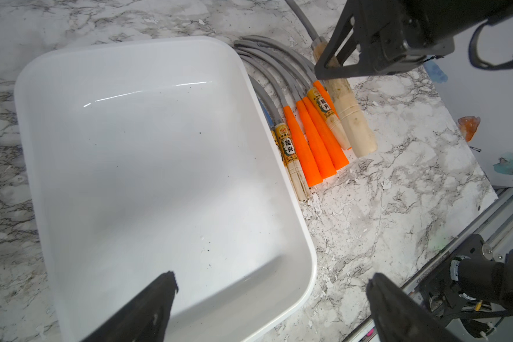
Measured at the fingertips, my distance to the orange-handled sickle @ 340,161 is 11.7 in.
Laterally, the white shallow rectangular tray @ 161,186 lies away from the gripper tips by 5.9 in left.
